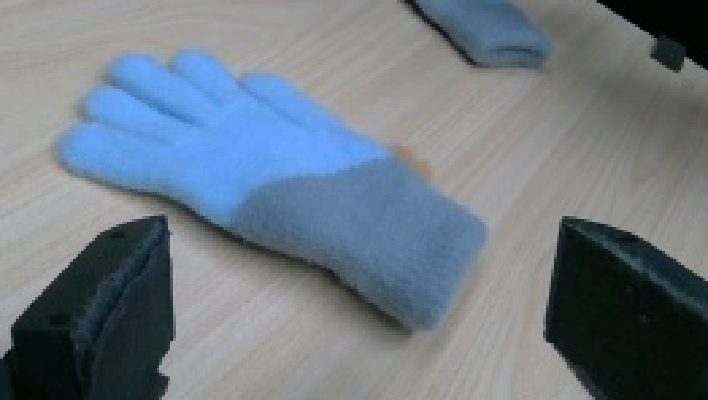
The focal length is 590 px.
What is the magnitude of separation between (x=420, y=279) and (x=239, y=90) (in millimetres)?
98

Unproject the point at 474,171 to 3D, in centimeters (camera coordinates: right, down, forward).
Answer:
(4.8, -1.1, 24.3)

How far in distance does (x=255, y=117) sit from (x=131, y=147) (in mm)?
44

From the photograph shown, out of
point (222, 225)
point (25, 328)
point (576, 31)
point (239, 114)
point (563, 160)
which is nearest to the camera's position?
point (25, 328)

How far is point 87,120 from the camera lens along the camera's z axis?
0.599 feet

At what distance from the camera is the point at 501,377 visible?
177 mm

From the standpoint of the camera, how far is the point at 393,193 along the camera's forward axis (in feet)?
0.626

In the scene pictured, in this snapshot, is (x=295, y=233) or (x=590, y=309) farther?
(x=295, y=233)

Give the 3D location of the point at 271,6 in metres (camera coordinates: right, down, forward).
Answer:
(-0.039, -0.089, 0.271)

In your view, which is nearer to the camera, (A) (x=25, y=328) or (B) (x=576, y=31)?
(A) (x=25, y=328)

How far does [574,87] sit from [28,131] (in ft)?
0.893

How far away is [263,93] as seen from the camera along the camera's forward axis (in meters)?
0.216

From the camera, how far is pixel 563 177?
265 millimetres

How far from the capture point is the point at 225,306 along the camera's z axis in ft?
0.516

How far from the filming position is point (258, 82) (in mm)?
219

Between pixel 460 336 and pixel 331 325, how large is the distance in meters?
0.043

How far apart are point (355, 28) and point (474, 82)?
64 millimetres

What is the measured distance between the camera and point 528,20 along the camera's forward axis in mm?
335

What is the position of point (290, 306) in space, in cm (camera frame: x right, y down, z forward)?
(-1.8, 3.0, 16.5)

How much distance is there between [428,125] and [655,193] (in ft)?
0.385

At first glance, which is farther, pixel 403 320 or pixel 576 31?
pixel 576 31

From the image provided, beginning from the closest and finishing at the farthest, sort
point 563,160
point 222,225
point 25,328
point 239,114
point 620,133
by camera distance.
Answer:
point 25,328, point 222,225, point 239,114, point 563,160, point 620,133

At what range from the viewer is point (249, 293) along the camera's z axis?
0.163 metres
